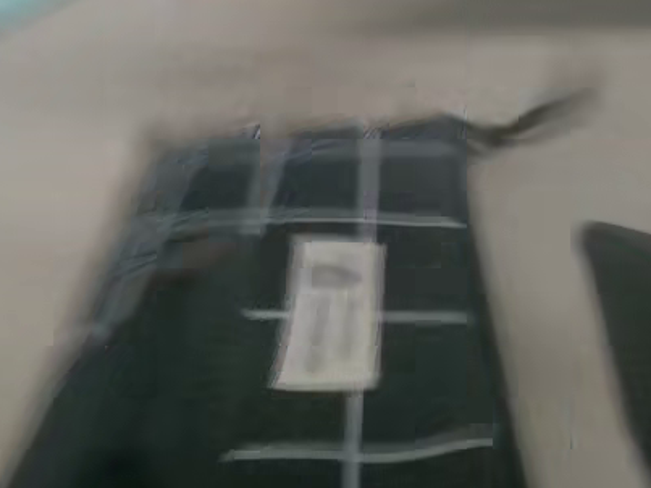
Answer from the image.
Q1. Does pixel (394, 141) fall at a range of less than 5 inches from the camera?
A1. no

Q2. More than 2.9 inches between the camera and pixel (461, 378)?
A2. yes

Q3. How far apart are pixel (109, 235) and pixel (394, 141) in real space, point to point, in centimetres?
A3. I'd say 11.5 centimetres.

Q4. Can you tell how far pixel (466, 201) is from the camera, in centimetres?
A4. Looks like 21.2 centimetres.

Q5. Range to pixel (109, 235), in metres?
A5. Close to 0.246 metres.

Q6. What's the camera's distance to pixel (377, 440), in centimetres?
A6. About 14.6 centimetres.

